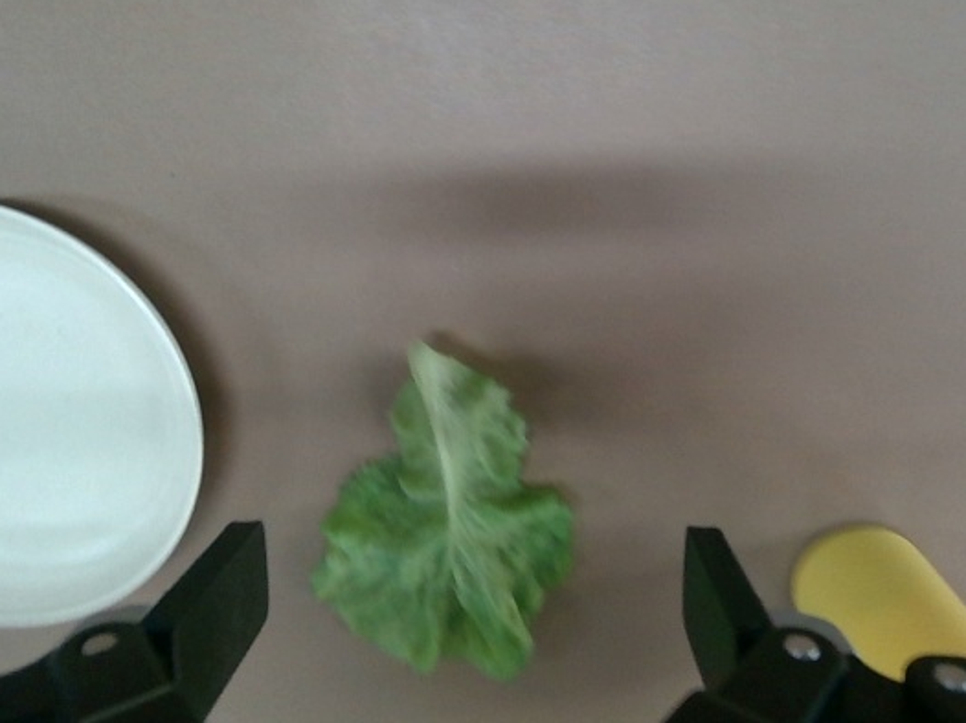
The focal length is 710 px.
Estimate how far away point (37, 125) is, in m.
0.301
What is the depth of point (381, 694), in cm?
36.8
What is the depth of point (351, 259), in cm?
31.2
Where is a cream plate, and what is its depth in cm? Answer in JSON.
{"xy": [70, 424], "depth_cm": 32.7}
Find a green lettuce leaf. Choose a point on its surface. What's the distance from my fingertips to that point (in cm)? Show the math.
Where the fingertips would meet: at (482, 544), depth ≈ 16.4 cm
Green lettuce leaf: at (445, 556), depth ≈ 32.7 cm
Forward = object depth − fingertip depth = 32.7 − 16.4 = 16.3 cm
Right of the fingertips ≈ -2.8 cm
Down from the fingertips ≈ 6.5 cm
Total distance = √(forward² + right² + down²) = √(16.3² + (-2.8)² + 6.5²) = 17.8 cm
